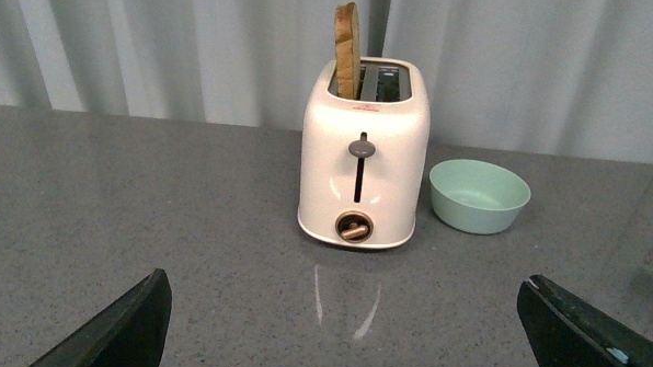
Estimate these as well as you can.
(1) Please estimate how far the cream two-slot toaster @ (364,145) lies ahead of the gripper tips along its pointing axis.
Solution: About 28.3 centimetres along the axis.
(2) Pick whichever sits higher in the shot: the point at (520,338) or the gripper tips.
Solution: The gripper tips are higher in the shot.
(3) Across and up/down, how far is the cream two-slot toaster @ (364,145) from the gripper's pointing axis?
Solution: Aligning the claw with the cream two-slot toaster @ (364,145) in the tool frame takes 4.7 centimetres right and 8.7 centimetres down.
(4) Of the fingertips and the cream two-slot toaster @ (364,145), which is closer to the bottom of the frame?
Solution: The fingertips are nearer the bottom of the frame than the cream two-slot toaster @ (364,145).
